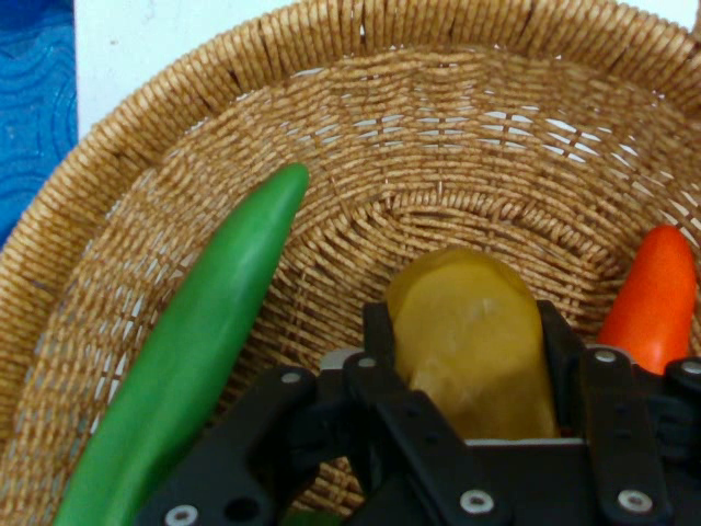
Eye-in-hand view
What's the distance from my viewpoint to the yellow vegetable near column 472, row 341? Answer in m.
0.167 meters.
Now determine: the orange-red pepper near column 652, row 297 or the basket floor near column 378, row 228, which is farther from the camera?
The basket floor.
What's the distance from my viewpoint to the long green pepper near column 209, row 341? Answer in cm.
21.9 centimeters.
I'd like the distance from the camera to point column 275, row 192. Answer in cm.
23.0 centimeters.
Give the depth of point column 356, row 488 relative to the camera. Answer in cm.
23.5 centimeters.
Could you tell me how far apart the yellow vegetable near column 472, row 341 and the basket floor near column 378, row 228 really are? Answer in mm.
88 millimeters.
